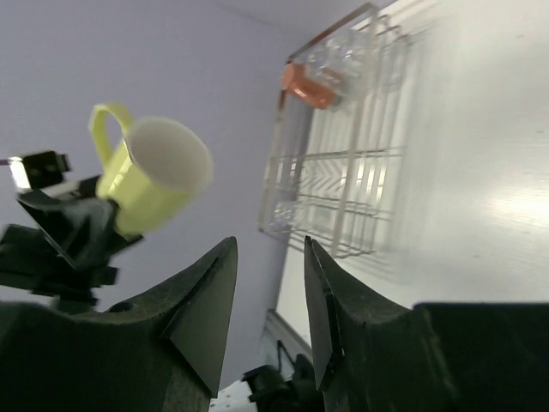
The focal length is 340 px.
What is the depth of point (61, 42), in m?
0.656
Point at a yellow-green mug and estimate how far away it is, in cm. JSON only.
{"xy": [159, 167], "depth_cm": 28.5}
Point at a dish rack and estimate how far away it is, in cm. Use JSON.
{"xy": [332, 154], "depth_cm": 72.2}
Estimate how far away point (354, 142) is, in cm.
61.4
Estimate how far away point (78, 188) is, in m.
0.384
